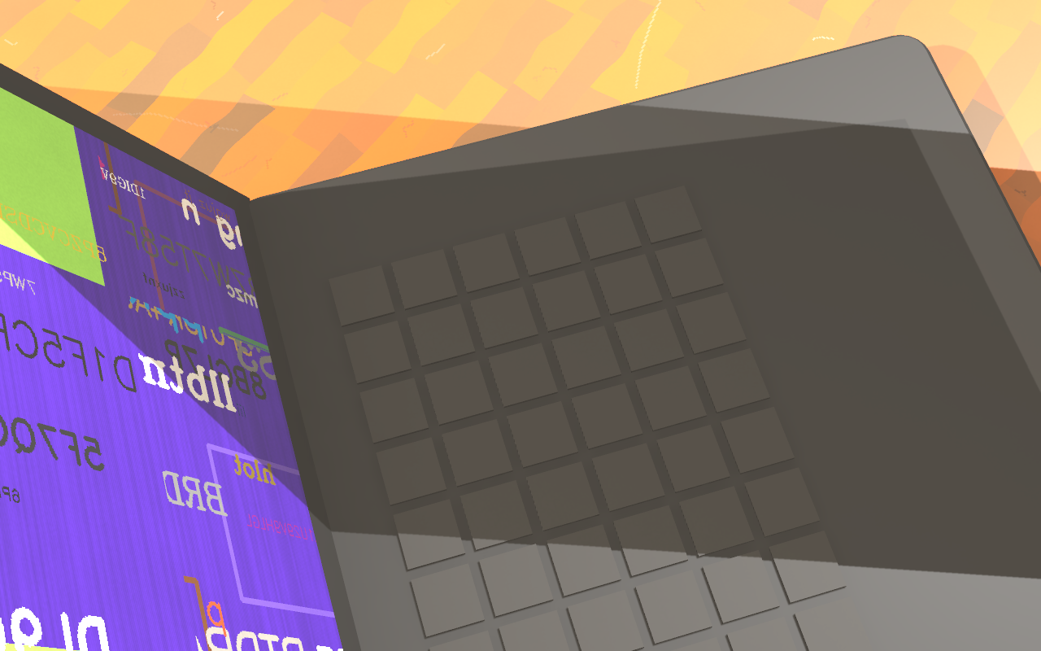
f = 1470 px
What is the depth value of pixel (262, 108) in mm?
475
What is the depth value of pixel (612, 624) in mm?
387
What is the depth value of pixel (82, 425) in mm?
325
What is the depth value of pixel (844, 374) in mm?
419
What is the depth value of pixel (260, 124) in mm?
472
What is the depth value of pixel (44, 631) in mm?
286
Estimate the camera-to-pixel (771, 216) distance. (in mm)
442
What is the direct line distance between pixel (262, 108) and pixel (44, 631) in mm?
229
